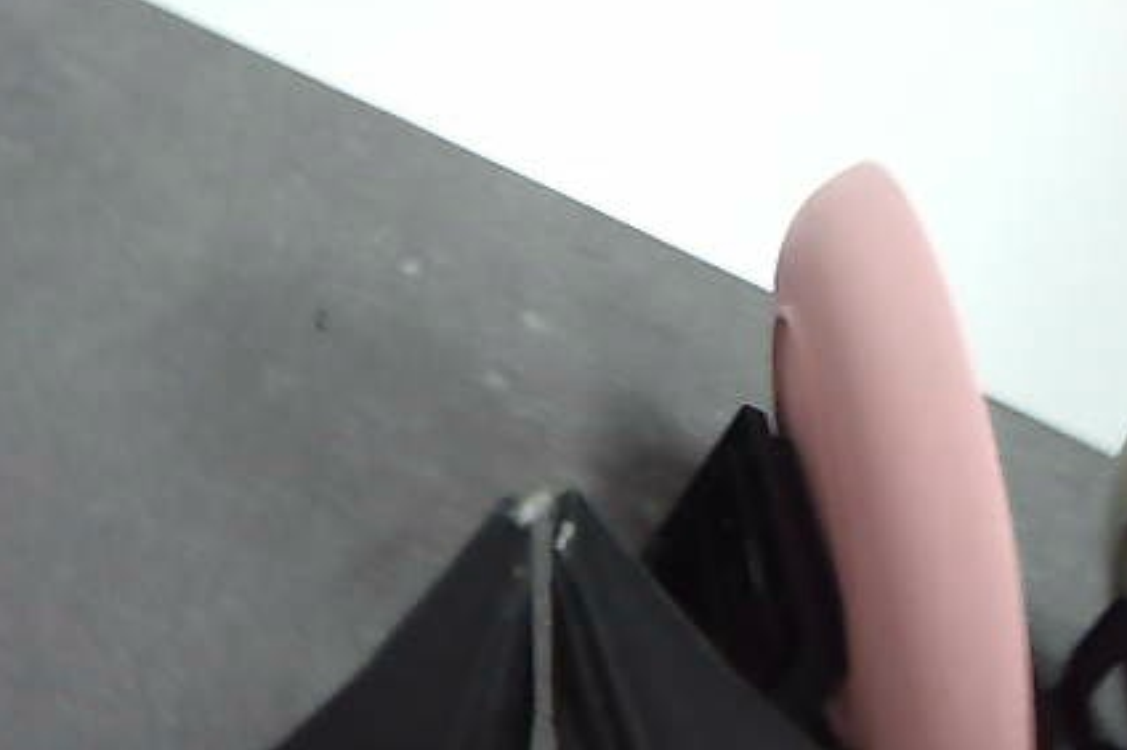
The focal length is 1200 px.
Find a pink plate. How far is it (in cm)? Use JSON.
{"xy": [881, 408], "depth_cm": 28.9}
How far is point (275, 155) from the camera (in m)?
0.60
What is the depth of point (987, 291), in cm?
78.6
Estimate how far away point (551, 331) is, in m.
0.58
